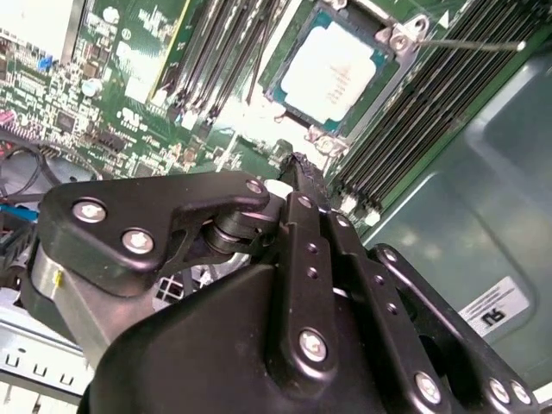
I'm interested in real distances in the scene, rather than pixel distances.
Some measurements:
Point [530, 299] lies at a distance from point [348, 314] of about 9 cm.
Point [490, 279] lies at a distance from point [345, 106] of about 12 cm.
Point [302, 22] lies at a distance from point [171, 197] of about 14 cm.
Point [171, 197] is at a depth of 9 cm.
The z-distance from the camera to point [348, 314] is 9 cm.
Of point [530, 299] and point [345, 106], the camera is closer to point [530, 299].
Between point [490, 279] and point [302, 22], the greater distance from the camera belongs to point [302, 22].
